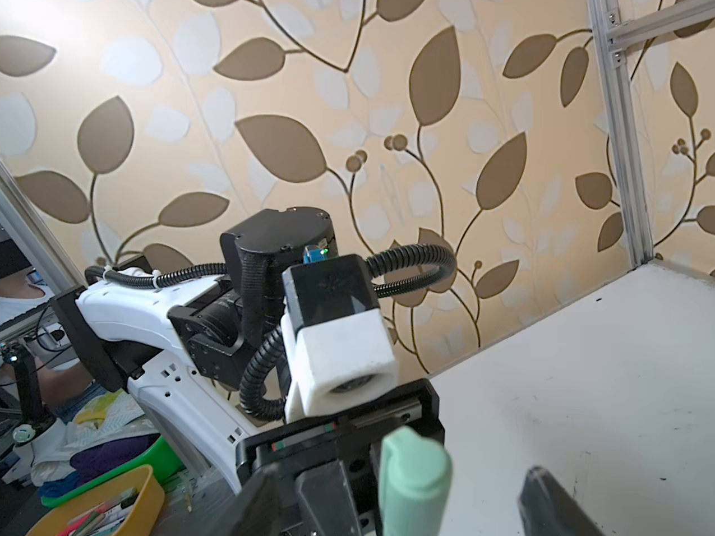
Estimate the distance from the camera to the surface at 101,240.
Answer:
In this image, the depth of the surface at 101,240 is roughly 0.684 m.
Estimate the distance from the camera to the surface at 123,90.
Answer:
In this image, the depth of the surface at 123,90 is roughly 0.630 m.
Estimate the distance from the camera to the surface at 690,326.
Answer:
In this image, the depth of the surface at 690,326 is roughly 0.543 m.
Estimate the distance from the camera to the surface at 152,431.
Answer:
In this image, the depth of the surface at 152,431 is roughly 0.846 m.
